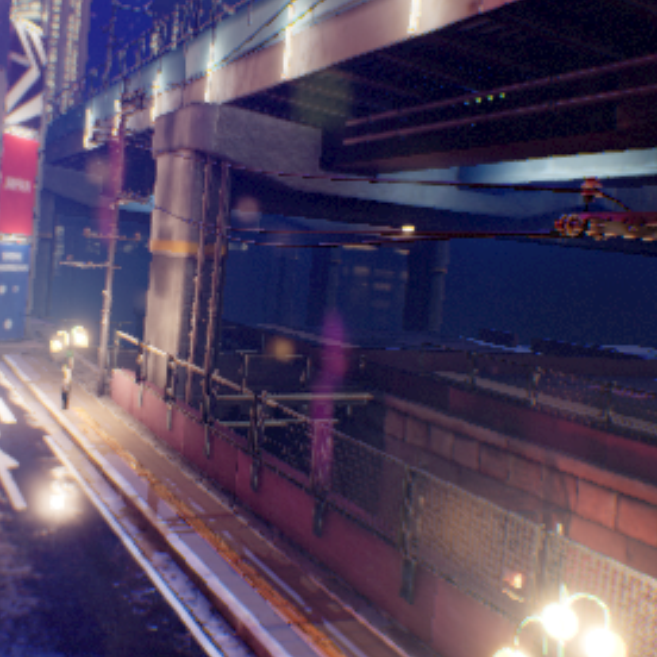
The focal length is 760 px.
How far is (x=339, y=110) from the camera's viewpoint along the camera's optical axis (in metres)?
22.0

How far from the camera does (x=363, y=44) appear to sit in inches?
634

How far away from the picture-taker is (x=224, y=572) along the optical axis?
1190cm

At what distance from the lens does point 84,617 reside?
33.6 feet

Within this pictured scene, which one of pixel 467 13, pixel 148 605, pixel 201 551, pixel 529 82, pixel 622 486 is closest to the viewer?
pixel 148 605

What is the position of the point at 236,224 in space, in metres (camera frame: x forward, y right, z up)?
(52.64, -6.65, 7.36)

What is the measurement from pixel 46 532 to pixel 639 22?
13555 mm

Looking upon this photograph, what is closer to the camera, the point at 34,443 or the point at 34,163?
the point at 34,443

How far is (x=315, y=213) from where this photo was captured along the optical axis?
25776 millimetres

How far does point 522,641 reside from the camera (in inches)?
366

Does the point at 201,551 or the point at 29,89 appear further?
the point at 29,89

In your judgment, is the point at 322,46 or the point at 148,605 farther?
the point at 322,46

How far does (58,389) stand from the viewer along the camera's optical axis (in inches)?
935

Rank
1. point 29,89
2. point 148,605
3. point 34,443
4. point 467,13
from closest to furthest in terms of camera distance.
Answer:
point 148,605 < point 467,13 < point 34,443 < point 29,89

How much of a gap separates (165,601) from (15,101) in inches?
1026

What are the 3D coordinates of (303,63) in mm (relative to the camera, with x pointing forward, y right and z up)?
(18182, -681, 6470)

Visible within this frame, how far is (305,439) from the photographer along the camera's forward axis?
3377 centimetres

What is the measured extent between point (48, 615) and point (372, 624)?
4.41 metres

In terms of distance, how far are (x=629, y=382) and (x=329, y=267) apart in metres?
36.6

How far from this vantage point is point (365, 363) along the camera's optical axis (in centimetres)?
3052

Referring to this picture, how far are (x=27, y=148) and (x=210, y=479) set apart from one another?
21850mm

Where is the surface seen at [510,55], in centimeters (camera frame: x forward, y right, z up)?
(1593, 358, 560)

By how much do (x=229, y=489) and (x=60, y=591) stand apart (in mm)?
5243
